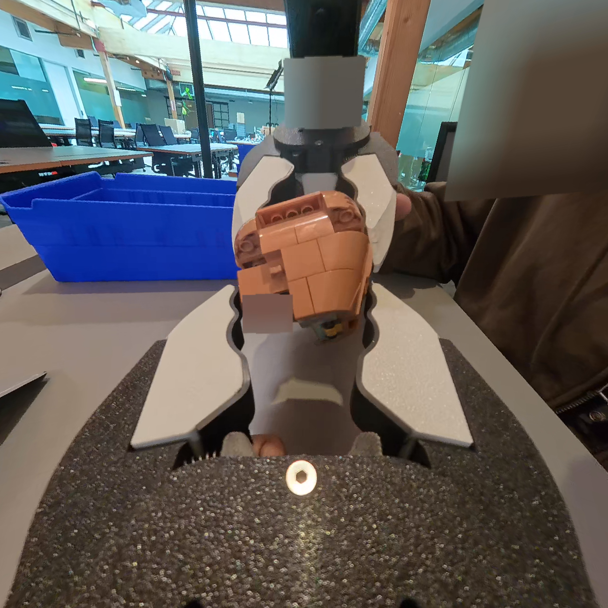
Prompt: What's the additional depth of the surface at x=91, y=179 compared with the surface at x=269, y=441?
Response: 0.241 metres

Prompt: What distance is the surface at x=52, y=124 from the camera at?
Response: 4.659 metres

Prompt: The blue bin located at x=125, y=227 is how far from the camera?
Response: 0.291 metres

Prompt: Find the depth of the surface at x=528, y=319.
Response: 0.253 metres

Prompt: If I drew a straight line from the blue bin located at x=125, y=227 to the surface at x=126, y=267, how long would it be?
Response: 0.057 metres

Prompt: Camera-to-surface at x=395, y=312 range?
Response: 0.103 metres

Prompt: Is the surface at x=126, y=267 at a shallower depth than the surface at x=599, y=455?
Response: no

